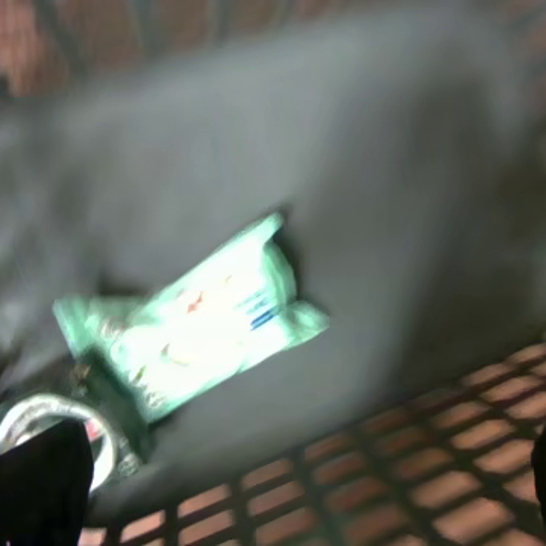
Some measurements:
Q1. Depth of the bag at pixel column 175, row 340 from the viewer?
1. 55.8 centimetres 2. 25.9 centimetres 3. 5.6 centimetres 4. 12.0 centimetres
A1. 2. 25.9 centimetres

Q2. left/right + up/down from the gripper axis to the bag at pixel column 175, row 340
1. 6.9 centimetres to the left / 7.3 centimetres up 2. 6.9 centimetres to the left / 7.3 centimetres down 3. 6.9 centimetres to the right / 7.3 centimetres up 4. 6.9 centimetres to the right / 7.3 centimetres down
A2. 2. 6.9 centimetres to the left / 7.3 centimetres down

